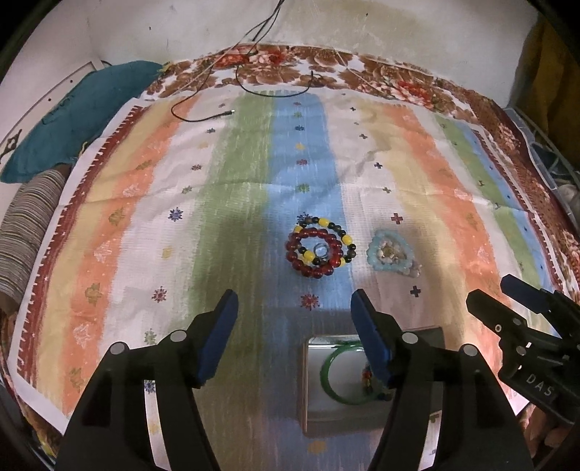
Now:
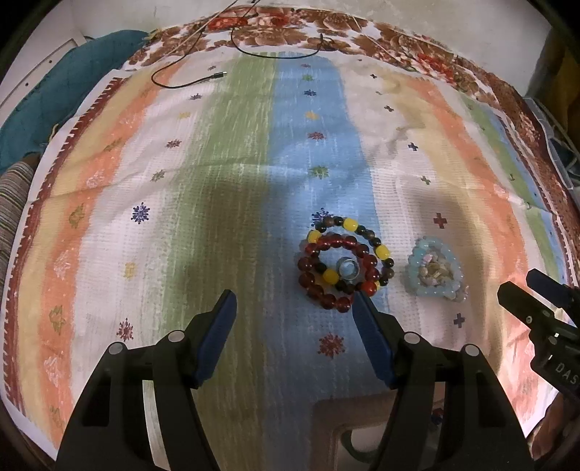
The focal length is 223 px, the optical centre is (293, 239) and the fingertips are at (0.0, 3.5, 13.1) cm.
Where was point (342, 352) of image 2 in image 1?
[318, 306]
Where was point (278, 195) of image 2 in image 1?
[274, 204]
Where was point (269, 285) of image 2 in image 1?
[267, 260]
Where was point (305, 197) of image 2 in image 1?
[293, 205]
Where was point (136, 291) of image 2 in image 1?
[172, 266]
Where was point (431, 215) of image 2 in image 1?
[389, 215]
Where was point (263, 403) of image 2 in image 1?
[261, 342]
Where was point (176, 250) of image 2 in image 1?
[203, 238]
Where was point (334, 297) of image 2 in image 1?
[311, 268]
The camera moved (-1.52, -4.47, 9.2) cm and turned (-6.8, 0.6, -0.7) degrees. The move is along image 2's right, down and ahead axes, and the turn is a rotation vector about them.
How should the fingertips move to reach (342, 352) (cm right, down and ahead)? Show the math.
Same point in image 1: (318, 306)
Lens distortion: too large to triangulate
Depth ≈ 16.3 cm
Right of the camera ≈ 4.0 cm
Down from the camera ≈ 9.3 cm
From the fingertips = (right, down, depth) - fingertips = (4.0, 9.3, 16.3) - (0.0, 3.5, 13.1) = (4.0, 5.8, 3.2) cm
Would closing now pinch that exact spot? no
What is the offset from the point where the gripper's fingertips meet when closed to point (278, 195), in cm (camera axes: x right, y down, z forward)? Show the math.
Same point in image 1: (274, 204)
Lens distortion: small
Without the rotation = (274, 204) rotated by (6.8, -0.6, 0.7) degrees = (272, 176)
Parallax in y = 176 - 195 = -19 px
Pixels from centre = 176 - 239 = -63 px
Depth = (focal length · move down - pixels from centre · move ahead) / parallax = (223 · (-4.47) - (-63) · 9.2) / (-19) = (-996.81 - (-579.6)) / (-19) = -417.21 / (-19) = 22.0 cm
Right of the camera = (x - centre x) · depth / focal length = (278 - 293) · 22.0 / 223 = -1.5 cm
Down from the camera = (y - centre y) · depth / focal length = (195 - 239) · 22.0 / 223 = -4.3 cm
From the fingertips = (right, down, depth) - fingertips = (-1.5, -4.3, 22.0) - (0.0, 3.5, 13.1) = (-1.5, -7.8, 8.9) cm
Would closing now pinch that exact spot? no
